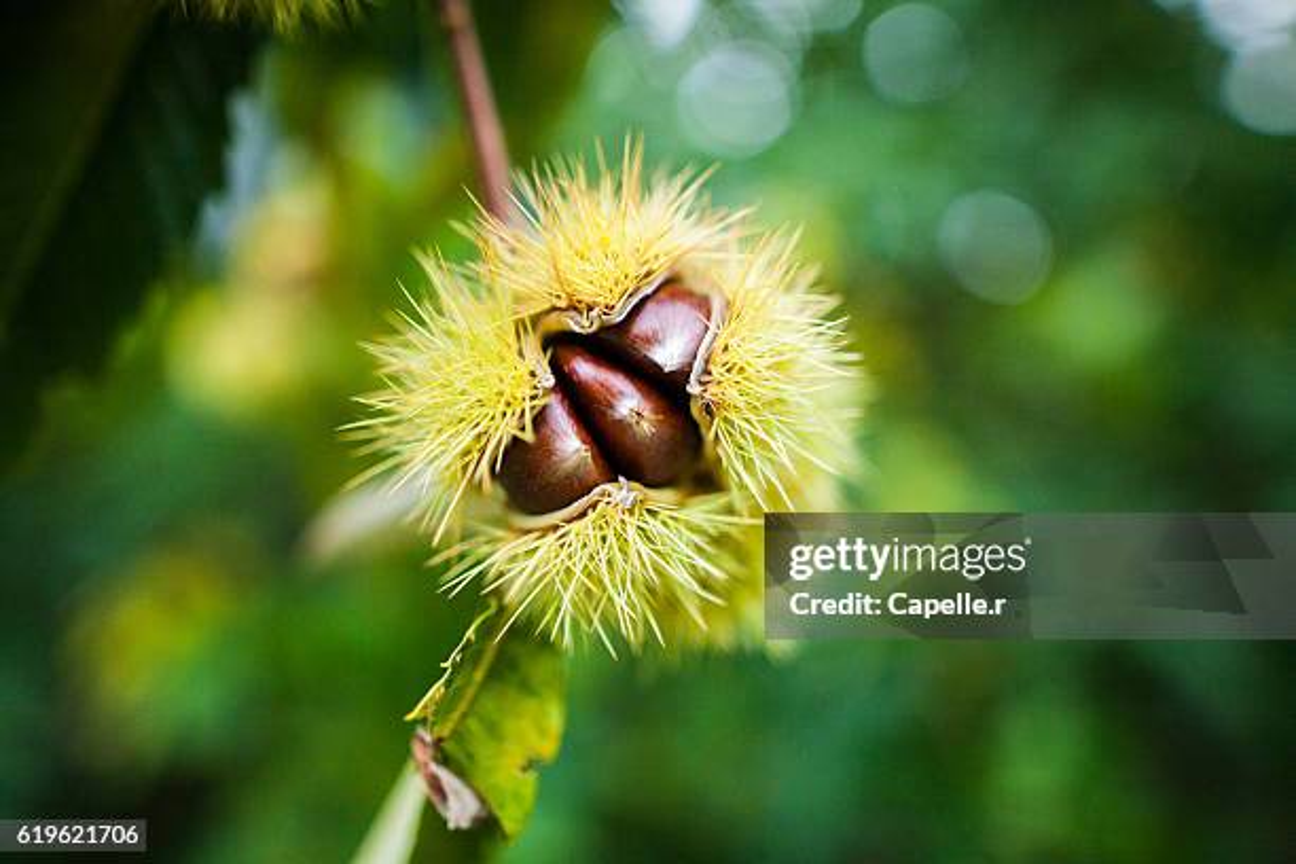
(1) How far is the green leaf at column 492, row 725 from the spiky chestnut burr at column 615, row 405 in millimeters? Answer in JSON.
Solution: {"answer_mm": 52}
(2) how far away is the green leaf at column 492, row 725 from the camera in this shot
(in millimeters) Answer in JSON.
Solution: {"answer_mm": 223}
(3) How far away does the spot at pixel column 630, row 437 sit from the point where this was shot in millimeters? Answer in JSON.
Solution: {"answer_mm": 217}
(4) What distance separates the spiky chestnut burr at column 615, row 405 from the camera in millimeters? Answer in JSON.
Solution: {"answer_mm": 216}
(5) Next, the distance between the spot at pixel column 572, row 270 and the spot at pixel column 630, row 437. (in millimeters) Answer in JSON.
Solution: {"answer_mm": 27}
